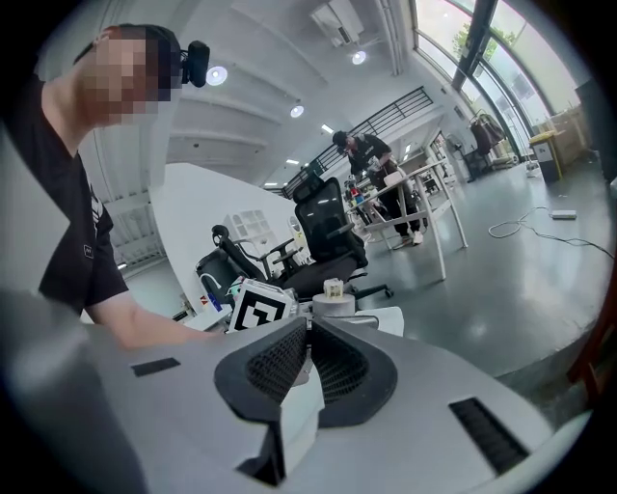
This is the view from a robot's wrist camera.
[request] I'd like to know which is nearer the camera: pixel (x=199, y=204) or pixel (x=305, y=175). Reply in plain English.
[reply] Pixel (x=199, y=204) sits closer.
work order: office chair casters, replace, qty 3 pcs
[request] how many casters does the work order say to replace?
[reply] 3 pcs
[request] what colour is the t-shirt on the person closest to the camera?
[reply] black
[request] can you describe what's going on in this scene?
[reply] it's a bright, open indoor workspace seen through a wide fisheye lens, with gripper jaws in the foreground. one person is close by on the left, and another stands at a table further back. there are office chairs in the middle and big windows on the right.
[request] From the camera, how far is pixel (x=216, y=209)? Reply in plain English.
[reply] It's about 2.75 m away.
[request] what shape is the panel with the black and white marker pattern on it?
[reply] it's roughly square, though it looks tilted from here.
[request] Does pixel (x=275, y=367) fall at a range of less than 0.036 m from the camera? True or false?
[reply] false
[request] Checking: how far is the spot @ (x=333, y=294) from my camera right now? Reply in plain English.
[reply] Maybe 0.22 m.
